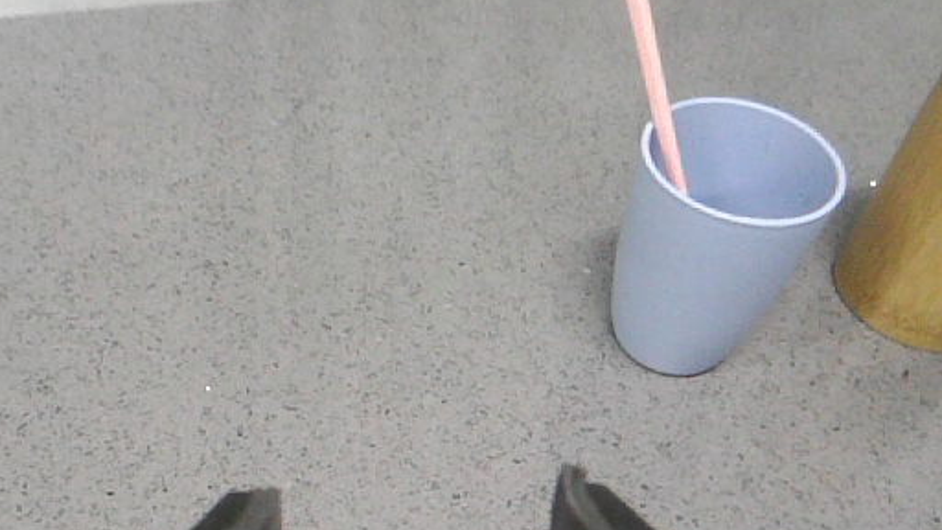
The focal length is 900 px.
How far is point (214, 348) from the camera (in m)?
0.41
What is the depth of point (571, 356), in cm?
42.0
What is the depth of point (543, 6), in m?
0.63
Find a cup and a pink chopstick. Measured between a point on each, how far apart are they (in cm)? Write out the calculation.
Cup: pixel (709, 256), depth ~ 34.3 cm
Pink chopstick: pixel (666, 116), depth ~ 36.1 cm
Gap in the image plane ~ 5.8 cm
Depth gap = 36.1 - 34.3 = 1.8 cm
Distance = sqrt(gap in the image plane**2 + depth gap**2) = sqrt(5.8**2 + 1.8**2) = 6.1 cm
